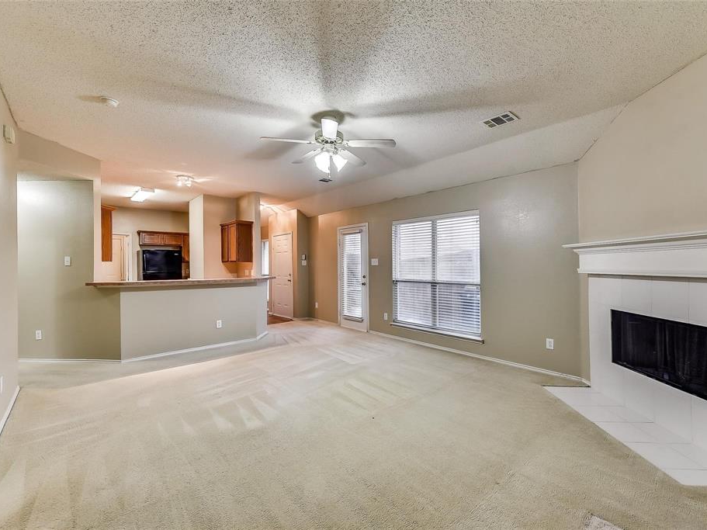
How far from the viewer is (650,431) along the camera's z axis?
7.67ft

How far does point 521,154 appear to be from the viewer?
353 centimetres

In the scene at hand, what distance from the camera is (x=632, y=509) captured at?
1.62 meters

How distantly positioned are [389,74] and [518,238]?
2697 millimetres

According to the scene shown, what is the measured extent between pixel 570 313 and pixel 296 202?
5324 mm

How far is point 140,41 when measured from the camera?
1908 mm

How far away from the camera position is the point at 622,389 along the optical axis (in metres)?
2.79

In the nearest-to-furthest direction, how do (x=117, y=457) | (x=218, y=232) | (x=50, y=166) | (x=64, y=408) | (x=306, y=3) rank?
(x=306, y=3) < (x=117, y=457) < (x=64, y=408) < (x=50, y=166) < (x=218, y=232)

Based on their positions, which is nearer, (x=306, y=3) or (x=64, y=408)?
(x=306, y=3)

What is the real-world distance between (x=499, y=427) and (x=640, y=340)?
149 cm

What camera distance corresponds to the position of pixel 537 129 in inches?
124

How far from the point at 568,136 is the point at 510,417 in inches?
110

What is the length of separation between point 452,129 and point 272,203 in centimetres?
471

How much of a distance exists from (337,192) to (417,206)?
1.55 meters

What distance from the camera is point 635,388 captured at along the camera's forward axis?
2.66m

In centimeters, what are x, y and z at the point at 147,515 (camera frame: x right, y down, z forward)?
(-104, 127, 157)

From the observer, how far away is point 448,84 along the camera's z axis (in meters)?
2.35

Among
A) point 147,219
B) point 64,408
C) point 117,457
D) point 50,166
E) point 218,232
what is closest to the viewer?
point 117,457

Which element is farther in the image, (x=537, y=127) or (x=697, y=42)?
(x=537, y=127)

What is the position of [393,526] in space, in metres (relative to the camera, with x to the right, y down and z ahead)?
(0.20, 1.29, 1.52)

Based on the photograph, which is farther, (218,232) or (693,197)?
(218,232)

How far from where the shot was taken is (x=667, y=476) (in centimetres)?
185

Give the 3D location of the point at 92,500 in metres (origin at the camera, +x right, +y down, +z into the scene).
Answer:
(-1.41, 1.27, 1.67)
